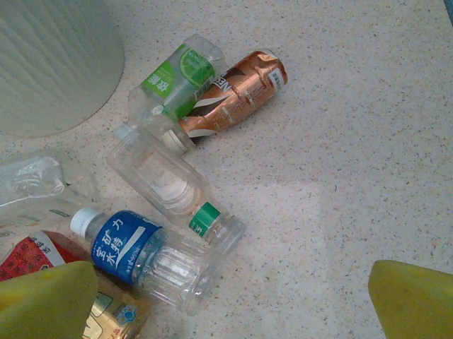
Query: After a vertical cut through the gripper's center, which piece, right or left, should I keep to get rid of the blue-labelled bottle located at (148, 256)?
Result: right
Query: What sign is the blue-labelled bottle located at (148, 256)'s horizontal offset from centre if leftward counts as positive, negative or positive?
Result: positive
